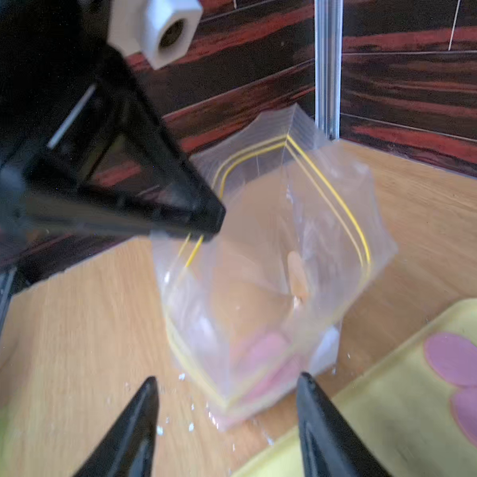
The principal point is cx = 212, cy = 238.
What move, in centimeters along the camera axes (x forward, y right, z down), would bring the gripper's fingertips exactly to the pink cookie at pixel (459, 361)?

(12.7, 19.8, 4.7)

